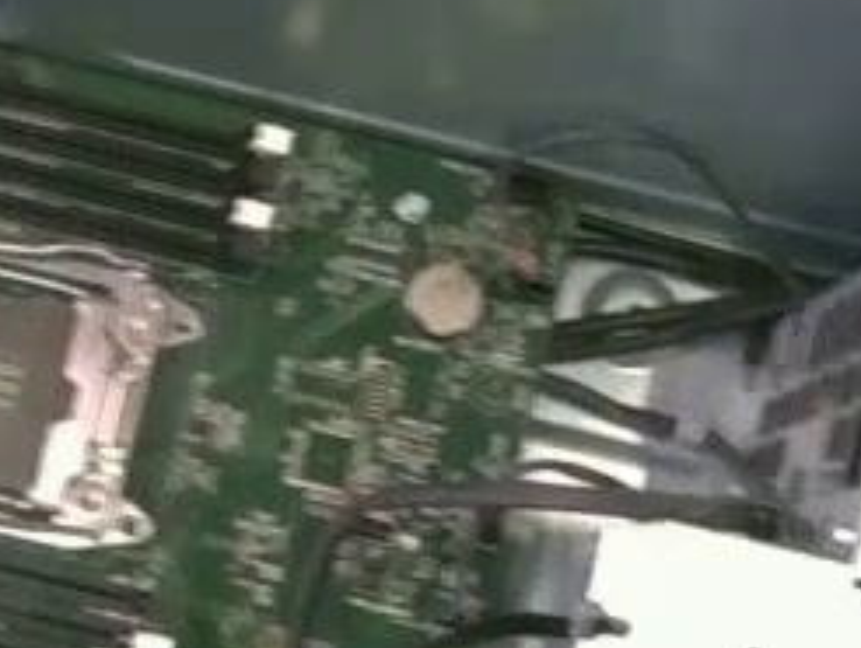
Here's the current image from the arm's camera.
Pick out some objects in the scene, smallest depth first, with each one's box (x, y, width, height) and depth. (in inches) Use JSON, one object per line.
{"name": "black cable", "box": [508, 123, 297, 171], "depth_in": 13.4}
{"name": "black cable", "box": [542, 291, 260, 73], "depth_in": 15.2}
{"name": "black cable", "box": [536, 371, 143, 70], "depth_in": 15.3}

